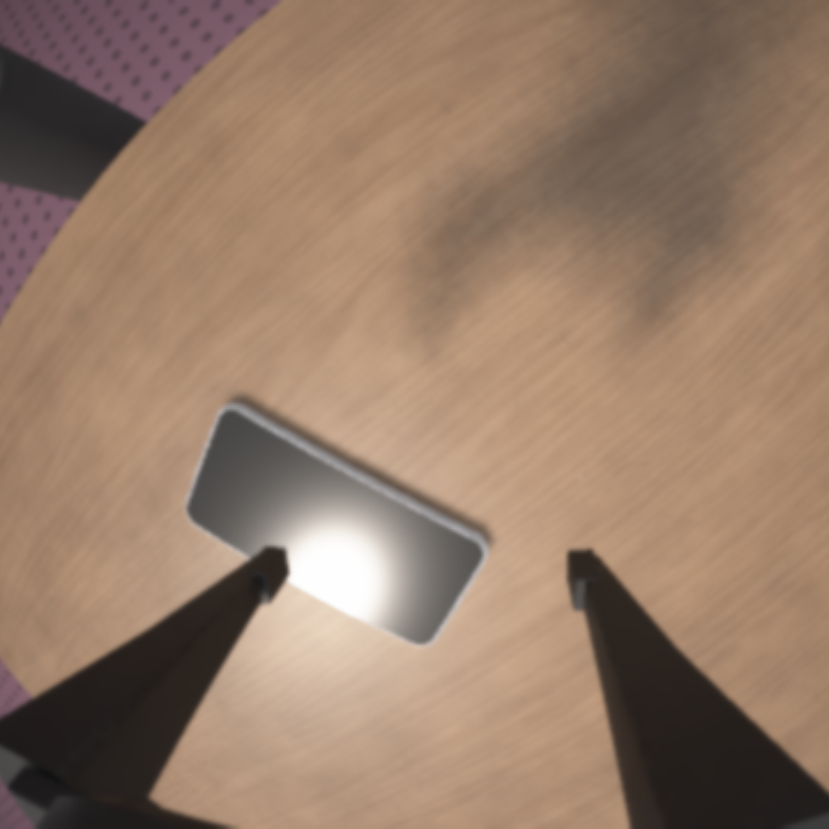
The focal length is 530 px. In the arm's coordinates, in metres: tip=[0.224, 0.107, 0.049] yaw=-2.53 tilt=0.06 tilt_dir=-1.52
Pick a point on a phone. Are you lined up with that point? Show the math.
Phone: at (332, 526)
Where the gripper would land: (445, 466)
Gap right in the picture ≈ -0.053 m
Gap up in the picture ≈ -0.025 m
Picture right, in the arm's axes = (cos(yaw), sin(yaw)) = (cos(-2.53), sin(-2.53)) = (-0.819, -0.574)
Picture up, in the arm's axes = (-sin(yaw), cos(yaw)) = (0.574, -0.819)
Move = gap right × picture right + gap up × picture up = -0.053 × (-0.819, -0.574) + (-0.025) × (0.574, -0.819) = (0.029, 0.051) m
Goal = tip + move = (0.224, 0.107) + (0.029, 0.051) = (0.253, 0.158) m
Distance to move = √(0.029² + 0.051²) = 0.059 m
Lined up (within 0.02 m)? 0.059 ≥ 0.02, so no
